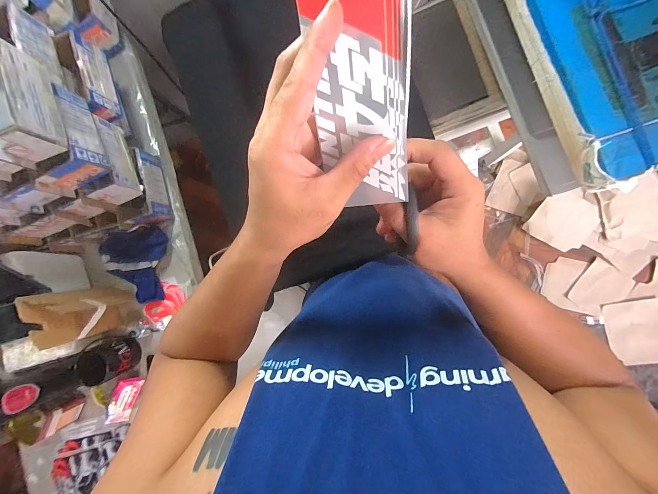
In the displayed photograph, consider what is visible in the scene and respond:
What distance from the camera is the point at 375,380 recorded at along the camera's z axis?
239mm

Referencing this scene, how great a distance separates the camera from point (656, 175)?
119.8 centimetres

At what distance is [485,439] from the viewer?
179 mm

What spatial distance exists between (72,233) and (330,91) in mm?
776

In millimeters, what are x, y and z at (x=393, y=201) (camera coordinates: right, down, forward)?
(48, -33, 217)

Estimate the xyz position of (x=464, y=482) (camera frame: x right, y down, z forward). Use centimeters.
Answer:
(7.4, 12.9, 16.0)

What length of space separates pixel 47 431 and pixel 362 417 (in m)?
0.88

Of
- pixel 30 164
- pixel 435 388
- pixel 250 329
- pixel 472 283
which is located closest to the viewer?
pixel 435 388

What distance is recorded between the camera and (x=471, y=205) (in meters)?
0.23

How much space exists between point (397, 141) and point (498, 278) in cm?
15.9

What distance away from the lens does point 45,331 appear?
0.56 metres

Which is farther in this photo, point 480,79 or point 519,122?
point 480,79

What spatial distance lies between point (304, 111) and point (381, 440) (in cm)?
21.0

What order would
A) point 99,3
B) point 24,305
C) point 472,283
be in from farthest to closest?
point 99,3 → point 24,305 → point 472,283

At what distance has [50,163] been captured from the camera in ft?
1.62

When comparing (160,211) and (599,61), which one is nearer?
(599,61)

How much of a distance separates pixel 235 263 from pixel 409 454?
7.04 inches

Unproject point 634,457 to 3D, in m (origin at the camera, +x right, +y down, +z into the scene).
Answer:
(0.205, 0.141, 0.195)

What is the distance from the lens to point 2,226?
583mm

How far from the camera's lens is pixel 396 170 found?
20.4 cm

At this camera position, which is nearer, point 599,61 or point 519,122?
point 599,61

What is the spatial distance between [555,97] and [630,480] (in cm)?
41.5

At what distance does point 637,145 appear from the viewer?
348mm
